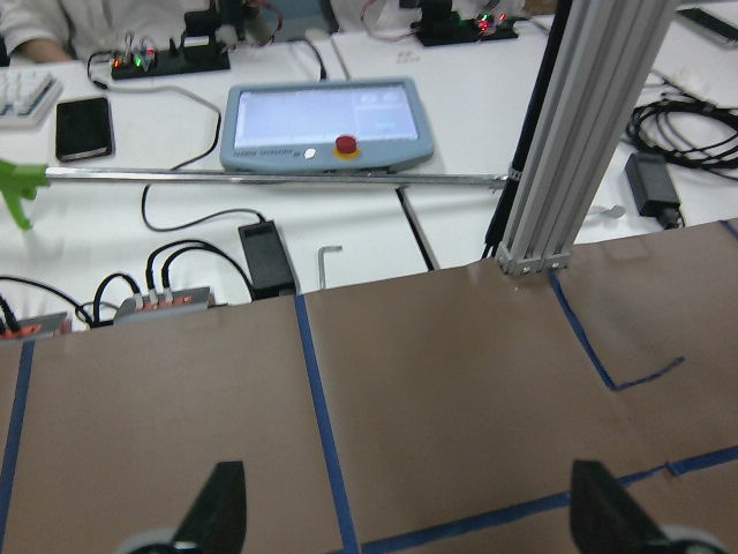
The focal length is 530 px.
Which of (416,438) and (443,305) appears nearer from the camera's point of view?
(416,438)

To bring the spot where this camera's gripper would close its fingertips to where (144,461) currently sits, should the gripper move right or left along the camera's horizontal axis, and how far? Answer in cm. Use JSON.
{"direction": "left", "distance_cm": 18.6}

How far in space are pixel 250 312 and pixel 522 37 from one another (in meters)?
0.86

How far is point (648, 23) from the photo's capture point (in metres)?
0.35

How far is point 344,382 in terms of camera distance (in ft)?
1.50

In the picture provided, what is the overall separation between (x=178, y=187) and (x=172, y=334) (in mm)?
303

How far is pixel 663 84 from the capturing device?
3.114 ft

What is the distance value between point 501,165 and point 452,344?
38.8 centimetres

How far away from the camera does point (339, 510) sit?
1.280 ft

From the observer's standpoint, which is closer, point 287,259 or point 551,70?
point 551,70

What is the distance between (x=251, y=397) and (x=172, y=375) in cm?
7.3

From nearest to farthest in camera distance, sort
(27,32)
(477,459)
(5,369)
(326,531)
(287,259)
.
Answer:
1. (326,531)
2. (477,459)
3. (5,369)
4. (287,259)
5. (27,32)

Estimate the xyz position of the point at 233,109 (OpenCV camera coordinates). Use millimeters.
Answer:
(-206, -254, 798)

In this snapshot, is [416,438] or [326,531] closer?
[326,531]

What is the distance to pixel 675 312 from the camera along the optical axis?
51.6 cm

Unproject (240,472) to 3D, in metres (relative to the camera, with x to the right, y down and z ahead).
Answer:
(-0.034, 0.050, 0.140)

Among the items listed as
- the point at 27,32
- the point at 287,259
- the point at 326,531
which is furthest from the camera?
the point at 27,32

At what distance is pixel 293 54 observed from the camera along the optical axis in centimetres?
97.5

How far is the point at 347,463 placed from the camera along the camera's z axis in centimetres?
41.2

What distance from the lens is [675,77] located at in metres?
0.96

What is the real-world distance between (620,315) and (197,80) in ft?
2.49

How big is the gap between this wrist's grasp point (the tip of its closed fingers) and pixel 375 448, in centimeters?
27.1

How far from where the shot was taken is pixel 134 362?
46.2 centimetres

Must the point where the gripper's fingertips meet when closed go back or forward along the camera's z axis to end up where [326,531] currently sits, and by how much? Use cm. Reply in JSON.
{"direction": "forward", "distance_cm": 22.0}

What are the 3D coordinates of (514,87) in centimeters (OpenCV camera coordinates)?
(24.8, -33.3, 92.8)

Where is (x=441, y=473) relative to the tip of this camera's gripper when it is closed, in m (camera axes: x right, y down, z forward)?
(0.041, 0.091, 0.250)

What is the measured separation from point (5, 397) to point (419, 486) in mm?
344
